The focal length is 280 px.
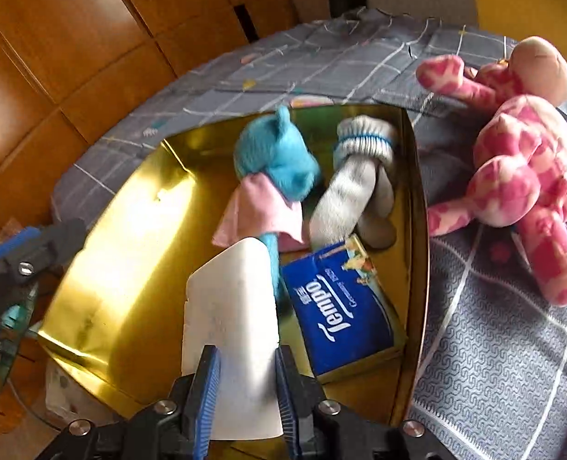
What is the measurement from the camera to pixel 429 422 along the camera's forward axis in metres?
0.109

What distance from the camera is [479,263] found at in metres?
0.165

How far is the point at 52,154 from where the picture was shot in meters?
0.613

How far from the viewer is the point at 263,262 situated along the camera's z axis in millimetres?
133

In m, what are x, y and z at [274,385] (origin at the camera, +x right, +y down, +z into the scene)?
(-0.002, 0.061, 0.100)

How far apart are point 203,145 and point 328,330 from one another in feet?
0.875

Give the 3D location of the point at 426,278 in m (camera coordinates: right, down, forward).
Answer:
(0.066, 0.019, 0.117)

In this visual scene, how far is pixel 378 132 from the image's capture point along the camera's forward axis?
206mm

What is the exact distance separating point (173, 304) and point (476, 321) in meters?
0.224

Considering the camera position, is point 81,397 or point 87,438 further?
point 81,397

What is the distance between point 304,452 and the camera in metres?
0.057

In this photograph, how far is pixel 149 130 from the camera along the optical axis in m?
0.505

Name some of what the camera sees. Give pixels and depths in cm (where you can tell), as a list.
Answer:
- box (105, 279): 24.2 cm
- blue Tempo tissue pack (340, 306): 14.3 cm
- teal plush (275, 159): 19.8 cm
- white soft pack (234, 315): 11.8 cm
- pink giraffe plush (529, 173)

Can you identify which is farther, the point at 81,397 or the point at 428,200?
the point at 81,397

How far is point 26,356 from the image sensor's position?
64.7 centimetres

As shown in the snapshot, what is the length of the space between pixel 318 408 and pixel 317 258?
0.341ft

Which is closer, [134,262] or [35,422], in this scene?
[134,262]

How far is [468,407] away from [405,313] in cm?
7.1
